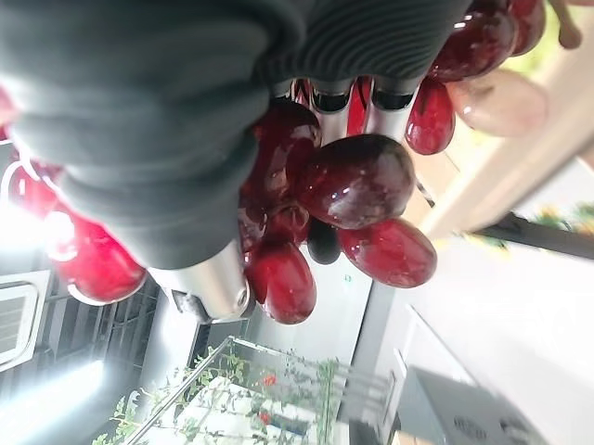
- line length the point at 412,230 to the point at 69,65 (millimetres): 109
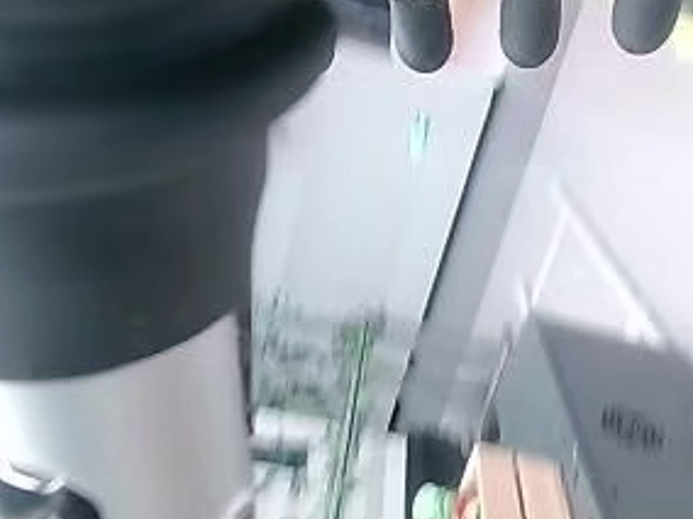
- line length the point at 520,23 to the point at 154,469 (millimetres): 151
